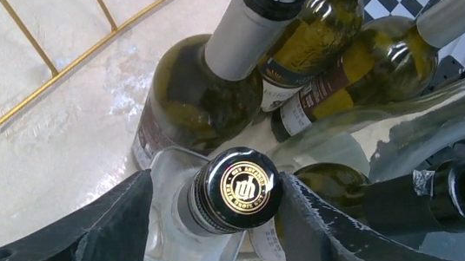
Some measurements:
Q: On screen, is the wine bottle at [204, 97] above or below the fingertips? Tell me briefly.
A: The wine bottle at [204, 97] appears above the fingertips in the picture.
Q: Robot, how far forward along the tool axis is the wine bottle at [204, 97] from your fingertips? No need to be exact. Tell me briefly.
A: Estimated 73mm.
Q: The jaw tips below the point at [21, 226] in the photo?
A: No.
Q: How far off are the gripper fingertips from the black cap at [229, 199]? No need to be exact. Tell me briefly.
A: Around 26mm to the black cap at [229, 199].
